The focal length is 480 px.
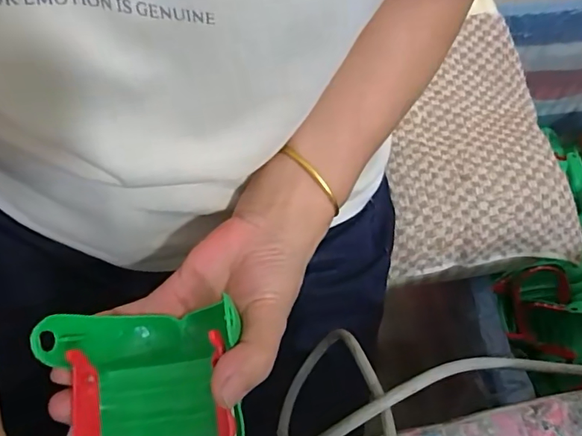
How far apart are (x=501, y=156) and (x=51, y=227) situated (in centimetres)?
41.6

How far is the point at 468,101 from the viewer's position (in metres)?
0.53

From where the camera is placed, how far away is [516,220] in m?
0.46

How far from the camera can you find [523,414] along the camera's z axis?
239 millimetres

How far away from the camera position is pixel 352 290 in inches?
15.85

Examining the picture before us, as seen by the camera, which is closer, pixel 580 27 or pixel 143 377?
pixel 143 377

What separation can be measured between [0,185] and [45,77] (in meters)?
0.19

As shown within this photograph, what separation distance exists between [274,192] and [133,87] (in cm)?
10.1

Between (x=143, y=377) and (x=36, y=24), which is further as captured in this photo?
(x=143, y=377)

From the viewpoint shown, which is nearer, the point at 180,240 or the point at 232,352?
the point at 232,352

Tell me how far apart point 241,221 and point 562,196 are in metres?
0.35

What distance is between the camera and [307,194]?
29.8 centimetres

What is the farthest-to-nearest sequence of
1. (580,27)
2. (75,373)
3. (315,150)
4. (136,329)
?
(580,27)
(315,150)
(136,329)
(75,373)

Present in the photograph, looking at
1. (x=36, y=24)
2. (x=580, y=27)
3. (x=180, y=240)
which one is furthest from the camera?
(x=580, y=27)

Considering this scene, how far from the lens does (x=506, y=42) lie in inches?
22.21

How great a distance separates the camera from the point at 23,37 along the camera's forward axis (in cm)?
20.5

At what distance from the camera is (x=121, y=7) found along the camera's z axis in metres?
0.21

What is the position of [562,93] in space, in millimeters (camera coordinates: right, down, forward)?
(507, -232, 851)

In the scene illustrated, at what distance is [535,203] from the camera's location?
45.6 centimetres

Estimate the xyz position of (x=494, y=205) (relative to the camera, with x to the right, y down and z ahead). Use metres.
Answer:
(0.204, -0.013, 0.459)

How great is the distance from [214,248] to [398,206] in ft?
0.82

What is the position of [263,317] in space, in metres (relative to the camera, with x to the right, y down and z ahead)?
(-0.013, 0.051, 0.244)

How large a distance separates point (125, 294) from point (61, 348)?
18.4 cm
